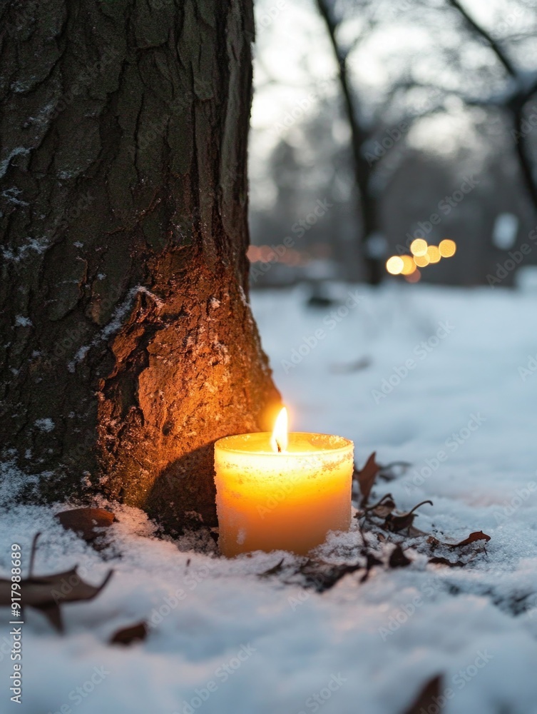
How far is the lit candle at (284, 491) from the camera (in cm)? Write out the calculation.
Opposite edges: (284, 407), (284, 551)
True span ≈ 7.5 cm
Span in the image = 551 − 407 = 144 px
Focal length ≈ 1140 px
Depth = focal length × true span ÷ span in the image = 1140 × 7.5 ÷ 144 = 59.4 cm
